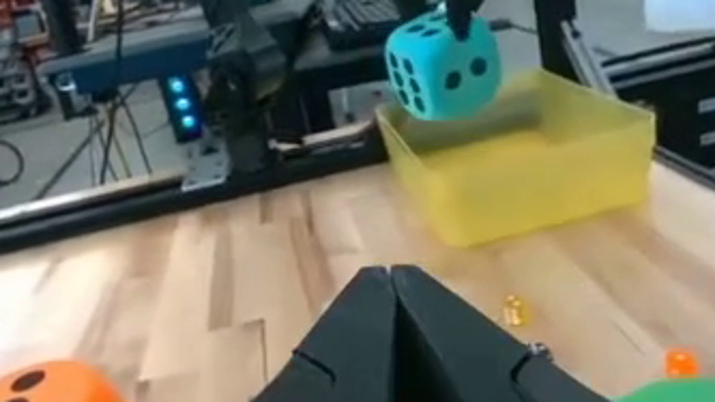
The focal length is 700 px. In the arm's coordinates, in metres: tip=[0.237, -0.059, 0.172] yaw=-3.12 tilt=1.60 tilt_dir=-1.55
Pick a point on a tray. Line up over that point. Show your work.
Tray: pixel (527, 168)
Where the gripper would land: below the image
Error right in the image ≈ 0.111 m
Error up in the image ≈ 0.409 m
Image right, in the arm's axes = (cos(yaw), sin(yaw)) = (cos(-3.12), sin(-3.12)) = (-1.000, -0.022)
Image up, in the arm's axes = (-sin(yaw), cos(yaw)) = (0.022, -1.000)
Move = error right · image right + error up · image up = 0.111 · (-1.000, -0.022) + 0.409 · (0.022, -1.000) = (-0.102, -0.411) m
Target = tip + move = (0.237, -0.059) + (-0.102, -0.411) = (0.135, -0.470) m
Distance to move = √((-0.102)² + (-0.411)²) = 0.423 m
Lined up before moving (within 0.02 m)? 0.423 ≥ 0.02, so no
